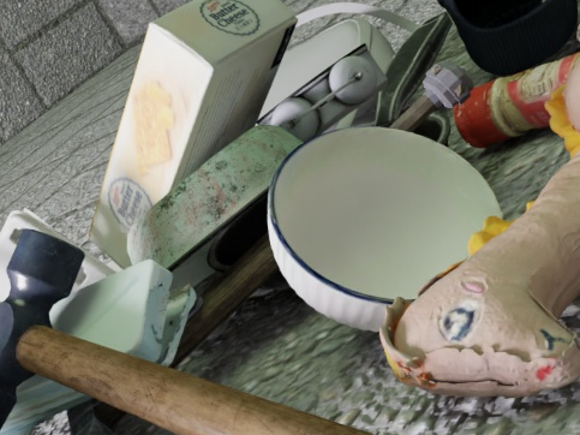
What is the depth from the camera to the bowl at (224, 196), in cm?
71.6
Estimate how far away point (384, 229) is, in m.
0.54
